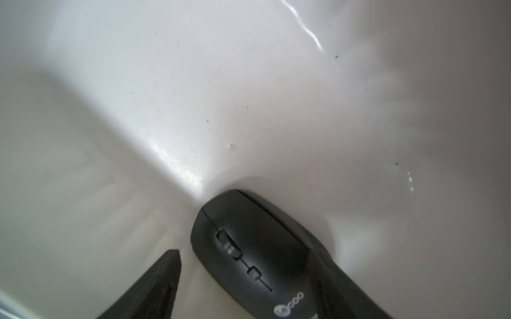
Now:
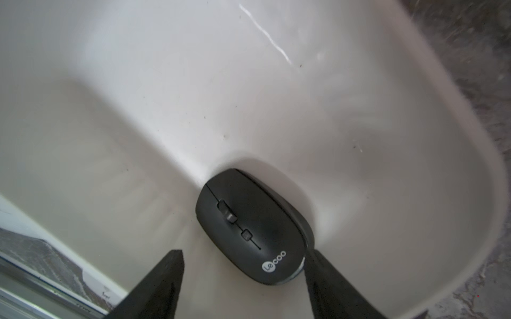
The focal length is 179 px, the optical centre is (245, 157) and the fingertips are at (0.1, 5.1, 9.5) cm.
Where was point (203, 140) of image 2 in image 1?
[205, 148]
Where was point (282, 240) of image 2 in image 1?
[299, 280]
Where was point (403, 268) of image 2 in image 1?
out of view
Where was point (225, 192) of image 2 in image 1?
[227, 219]
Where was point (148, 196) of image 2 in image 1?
[136, 215]
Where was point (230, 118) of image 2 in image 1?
[239, 123]
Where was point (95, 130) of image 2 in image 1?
[70, 134]
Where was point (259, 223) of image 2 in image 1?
[269, 260]
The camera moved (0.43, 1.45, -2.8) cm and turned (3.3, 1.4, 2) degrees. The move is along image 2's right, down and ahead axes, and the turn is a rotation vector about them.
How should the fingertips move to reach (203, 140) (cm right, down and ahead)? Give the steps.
In image 1: (205, 148)
Lens distortion: small
With the camera's turn undone = (205, 148) rotated by (-3.3, -1.4, -2) degrees = (200, 160)
Disparity in y = 160 − 140 = 20 px
Pixels from centre = 160 − 157 = 3 px
Depth = (focal length × move down − pixels from centre × move ahead) / disparity = (179 × 1.45 − 3 × (-2.8)) / 20 = (259.55 − (-8.4)) / 20 = 267.95 / 20 = 13.4 cm
Right of the camera = (x − centre x) × depth / focal length = (203 − 245) × 13.4 / 179 = -3.1 cm
Down from the camera = (y − centre y) × depth / focal length = (140 − 157) × 13.4 / 179 = -1.3 cm
Offset = (right, down, depth) − fingertips = (-3.1, -1.3, 13.4) − (0.1, 5.1, 9.5) = (-3.2, -6.4, 3.9) cm
Between the fingers? no
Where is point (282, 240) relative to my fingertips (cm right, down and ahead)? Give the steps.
In image 1: (299, 280)
Lens distortion: small
With the camera's turn undone = (299, 280) rotated by (-3.3, -1.4, -2) degrees = (301, 293)
Disparity in y = 293 − 240 = 53 px
Pixels from centre = 293 − 157 = 136 px
Depth = (focal length × move down − pixels from centre × move ahead) / disparity = (179 × 1.45 − 136 × (-2.8)) / 53 = (259.55 − (-380.8)) / 53 = 640.35 / 53 = 12.1 cm
Right of the camera ≈ 2.5 cm
Down from the camera ≈ 5.3 cm
Offset = (right, down, depth) − fingertips = (2.5, 5.3, 12.1) − (0.1, 5.1, 9.5) = (2.4, 0.2, 2.6) cm
Between the fingers? no
